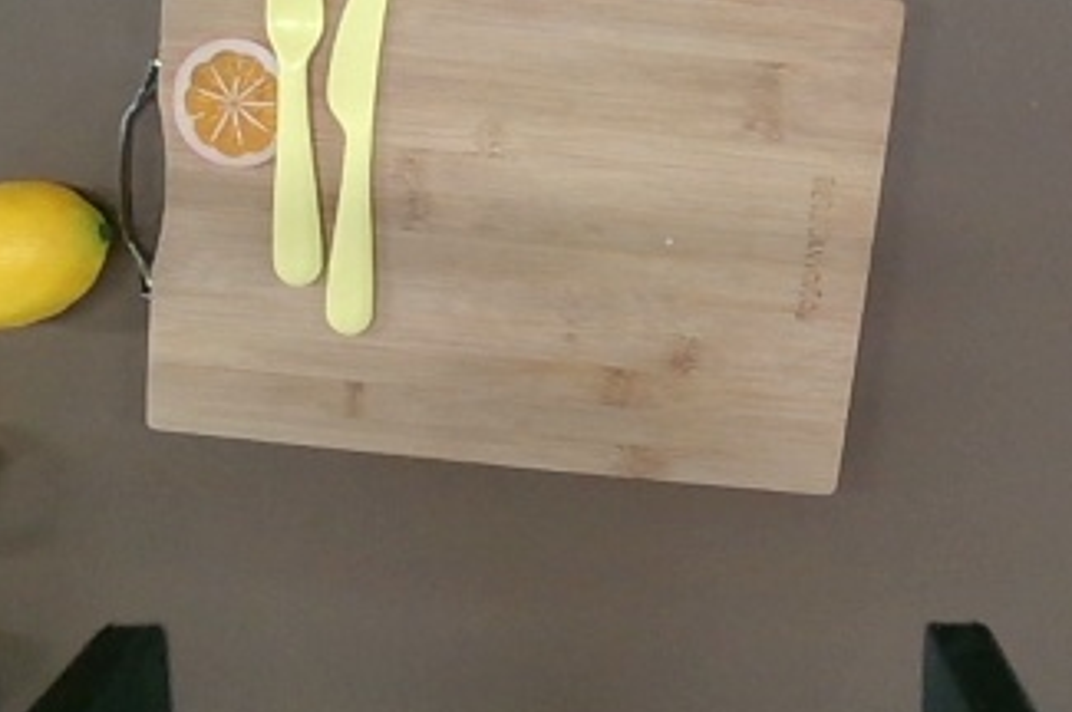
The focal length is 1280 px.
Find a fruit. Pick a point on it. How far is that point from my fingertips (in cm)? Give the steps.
Where the fingertips would meet: pixel (550, 652), depth ≈ 16.4 cm
Fruit: pixel (1, 255), depth ≈ 54.9 cm
Forward = object depth - fingertip depth = 54.9 - 16.4 = 38.5 cm
Right of the fingertips ≈ -26.1 cm
Down from the fingertips ≈ -2.5 cm
Total distance = √(forward² + right² + down²) = √(38.5² + (-26.1)² + (-2.5)²) = 46.6 cm
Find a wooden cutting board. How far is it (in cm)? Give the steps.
Location: (631, 156)
Edge pixels: (167, 176), (869, 246)
Size in the image = √((869 - 167)² + (246 - 176)²) = 705 px
Physical size ≈ 32.3 cm
Depth = focal length × physical size / size in the image = 1280 × 32.3 / 705 = 58.6 cm
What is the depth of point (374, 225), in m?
0.585
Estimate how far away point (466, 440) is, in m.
0.606
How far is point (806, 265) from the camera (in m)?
0.594
